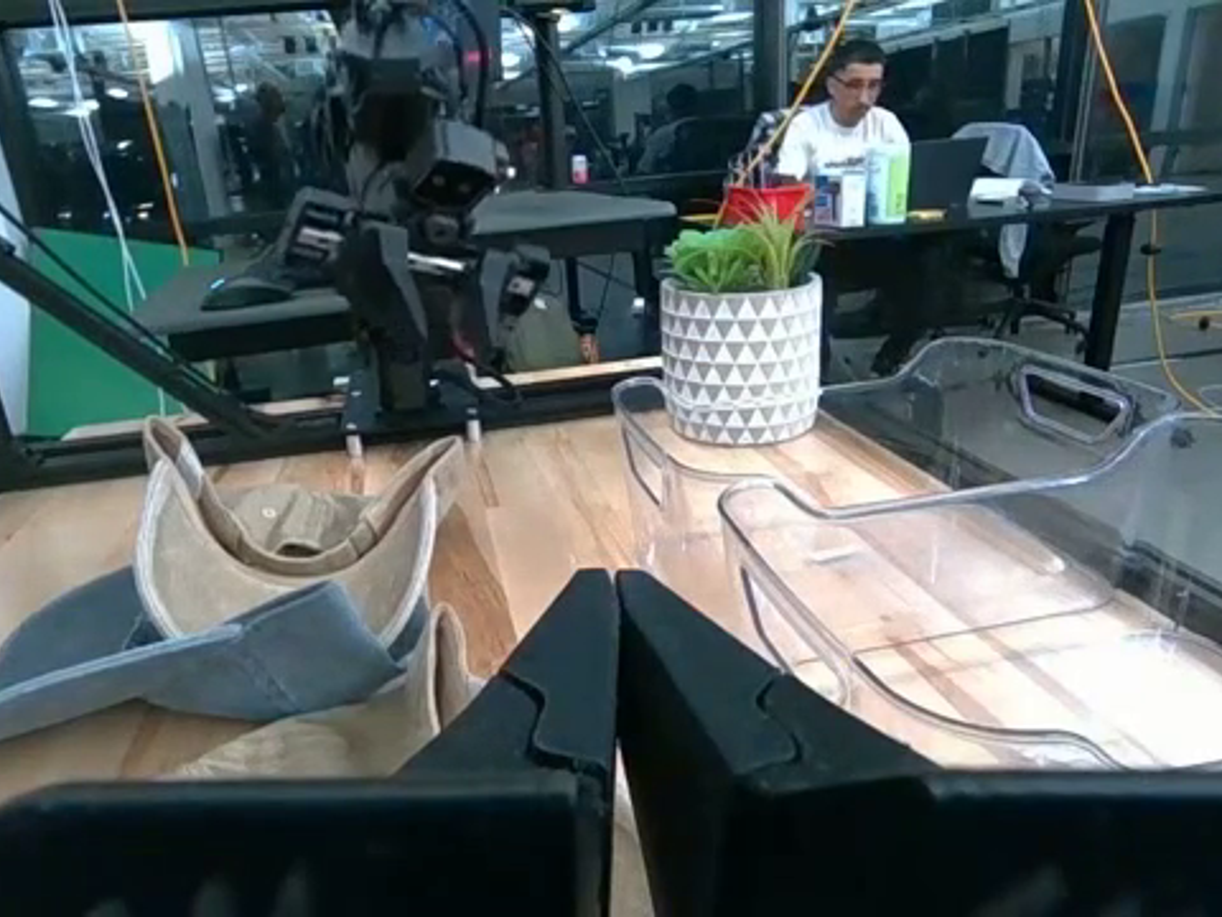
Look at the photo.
the potted plant width (m):
0.123
the potted plant at (x=742, y=291) / the blue-grey fabric at (x=294, y=661) distance (m):
0.469
est. length of the potted plant (m):
0.178
front-most of the blue-grey fabric at (x=294, y=661), the potted plant:
blue-grey fabric
